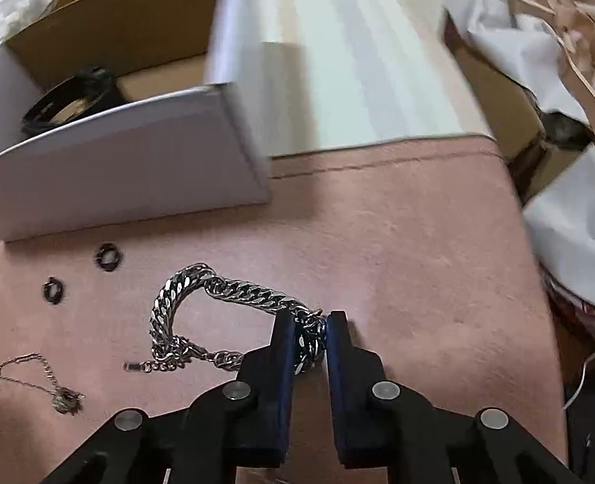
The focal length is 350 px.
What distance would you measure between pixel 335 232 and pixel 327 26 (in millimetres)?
146

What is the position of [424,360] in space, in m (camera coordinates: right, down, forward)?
(0.048, 0.046, 0.123)

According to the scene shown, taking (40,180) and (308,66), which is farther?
(308,66)

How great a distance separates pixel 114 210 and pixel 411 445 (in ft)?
0.487

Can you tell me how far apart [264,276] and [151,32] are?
16.5 centimetres

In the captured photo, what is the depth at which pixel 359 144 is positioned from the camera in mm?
161

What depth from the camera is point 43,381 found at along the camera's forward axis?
0.135m

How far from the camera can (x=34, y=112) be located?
172 mm

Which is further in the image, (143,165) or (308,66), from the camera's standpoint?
(308,66)

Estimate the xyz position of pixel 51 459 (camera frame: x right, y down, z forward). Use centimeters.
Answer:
(-12.4, 10.9, 11.9)

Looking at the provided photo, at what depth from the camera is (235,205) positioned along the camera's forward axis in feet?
0.506

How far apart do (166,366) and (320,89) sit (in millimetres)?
156

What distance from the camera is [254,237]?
149 millimetres

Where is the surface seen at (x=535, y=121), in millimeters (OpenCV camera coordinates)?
(371, -186, 438)

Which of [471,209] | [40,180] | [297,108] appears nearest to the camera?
[40,180]

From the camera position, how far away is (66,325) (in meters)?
0.144

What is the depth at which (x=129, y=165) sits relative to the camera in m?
0.116

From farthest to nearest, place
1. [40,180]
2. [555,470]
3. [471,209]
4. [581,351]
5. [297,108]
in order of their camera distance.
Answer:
[581,351]
[297,108]
[471,209]
[40,180]
[555,470]

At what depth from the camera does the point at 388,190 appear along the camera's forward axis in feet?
0.494

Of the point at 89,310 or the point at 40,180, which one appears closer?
the point at 40,180

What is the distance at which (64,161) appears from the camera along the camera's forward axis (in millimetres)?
107

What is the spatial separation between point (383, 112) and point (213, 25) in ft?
0.378

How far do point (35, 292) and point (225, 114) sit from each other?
5.84 inches
